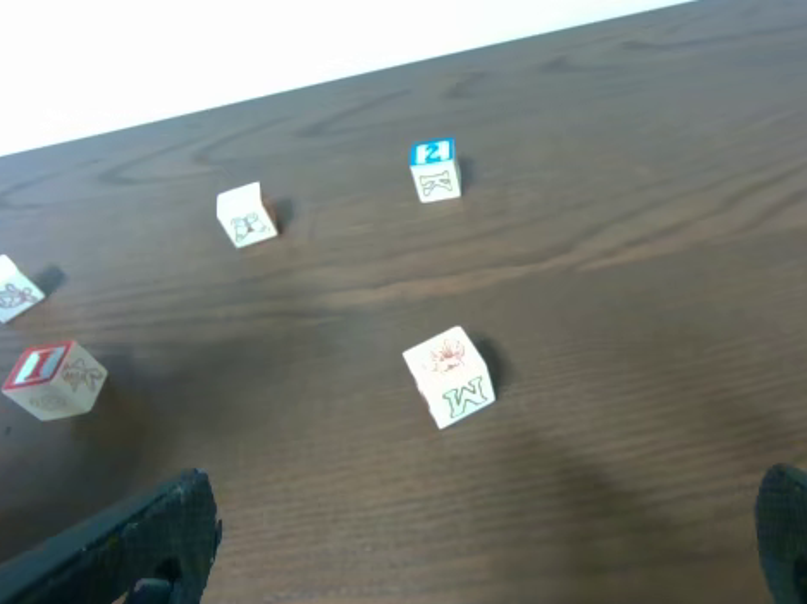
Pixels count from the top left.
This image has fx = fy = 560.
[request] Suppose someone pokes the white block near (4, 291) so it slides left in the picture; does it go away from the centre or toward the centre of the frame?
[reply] Away from the centre
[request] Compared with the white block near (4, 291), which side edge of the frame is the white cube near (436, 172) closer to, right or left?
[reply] Right
